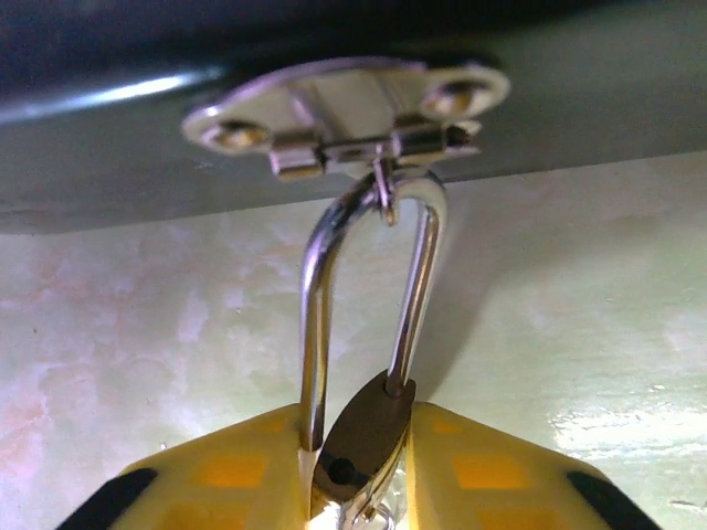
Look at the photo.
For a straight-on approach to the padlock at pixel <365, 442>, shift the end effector 0.1 cm to the right and 0.5 cm down.
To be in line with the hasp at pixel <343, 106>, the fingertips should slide 0.2 cm to the left.
